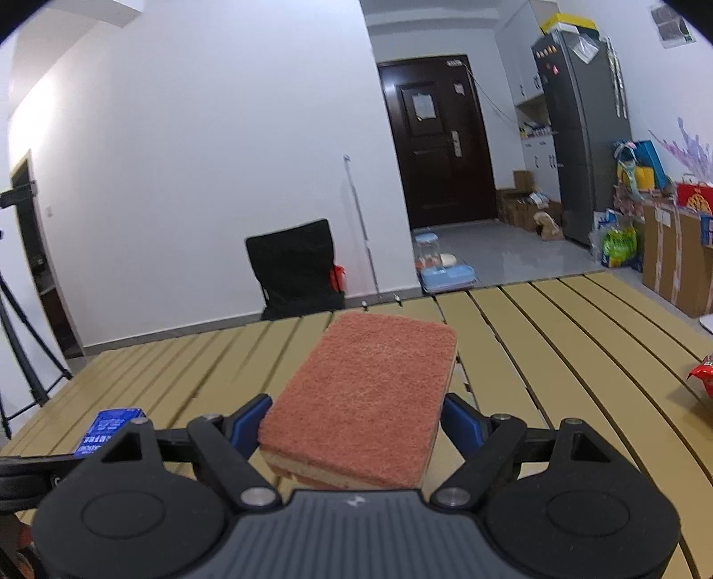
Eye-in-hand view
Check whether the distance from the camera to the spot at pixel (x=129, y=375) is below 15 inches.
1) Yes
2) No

2

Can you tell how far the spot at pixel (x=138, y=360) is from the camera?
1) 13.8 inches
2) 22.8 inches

2

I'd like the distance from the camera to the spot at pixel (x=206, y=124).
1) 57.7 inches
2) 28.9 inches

1

